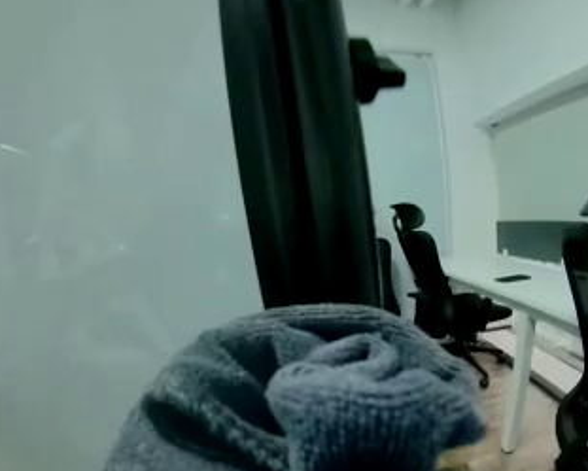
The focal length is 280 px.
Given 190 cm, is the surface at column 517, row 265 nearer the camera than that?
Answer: Yes
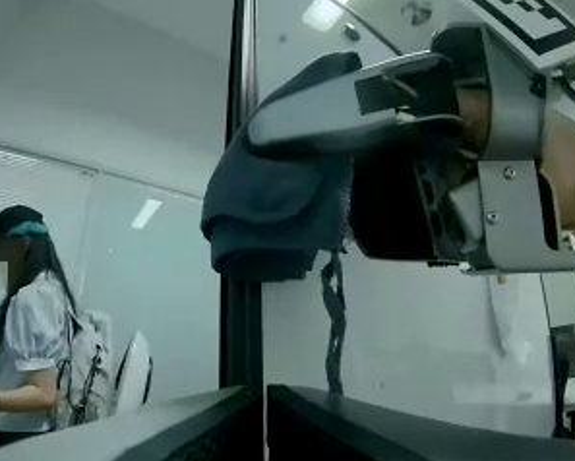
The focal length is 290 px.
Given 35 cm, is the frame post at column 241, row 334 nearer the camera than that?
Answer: Yes
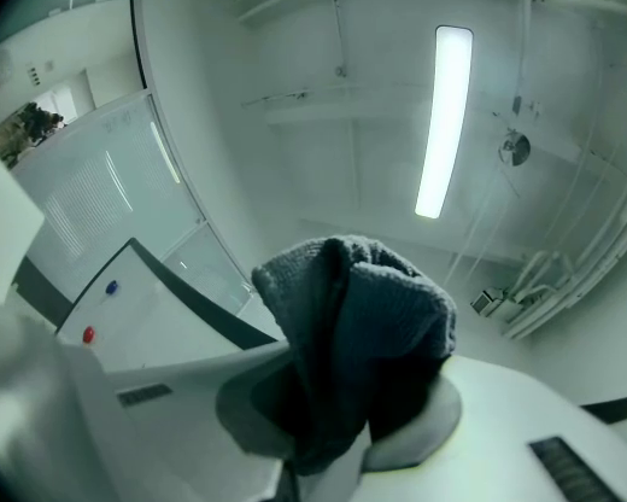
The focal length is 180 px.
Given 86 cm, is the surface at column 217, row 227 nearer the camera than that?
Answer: No
